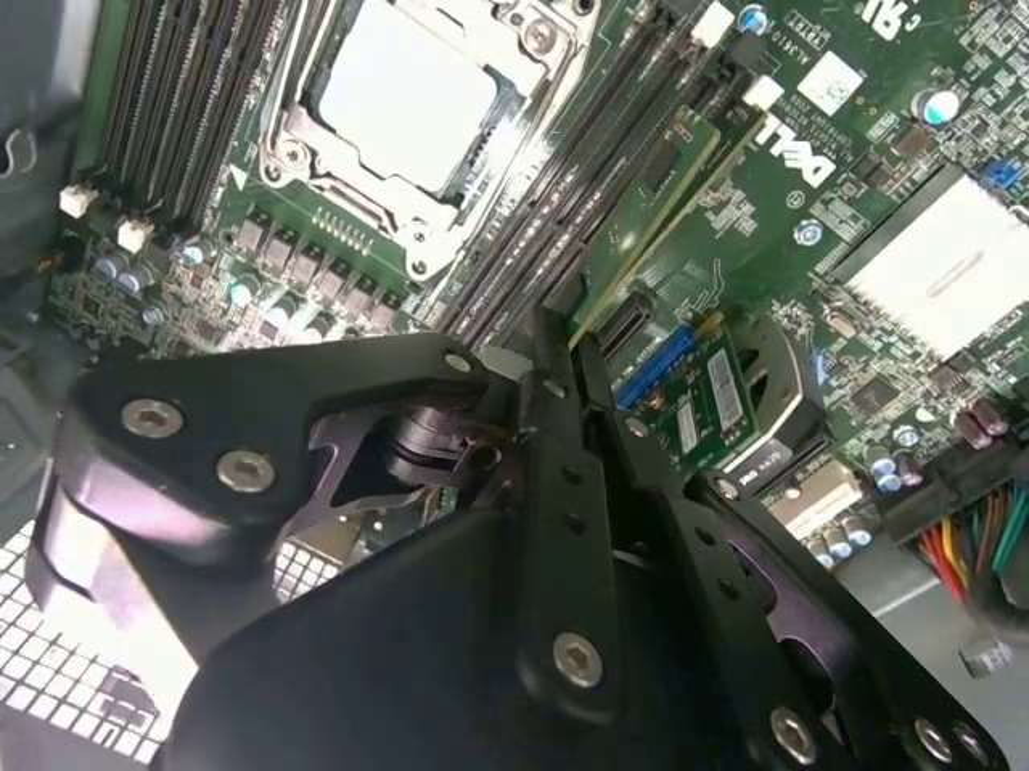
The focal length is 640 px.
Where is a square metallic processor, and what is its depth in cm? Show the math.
Pixel: (405, 97)
Edge pixels: (336, 59), (472, 145)
Size in pixels = sqrt((472 - 336)^2 + (145 - 59)^2) = 161 px
True size ≈ 4.5 cm
Distance = focal length * true size / size in pixels = 640 * 4.5 / 161 = 17.9 cm
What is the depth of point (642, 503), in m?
0.107
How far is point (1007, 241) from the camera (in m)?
0.176
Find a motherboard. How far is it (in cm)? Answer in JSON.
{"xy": [769, 196], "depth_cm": 18.9}
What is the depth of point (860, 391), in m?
0.220
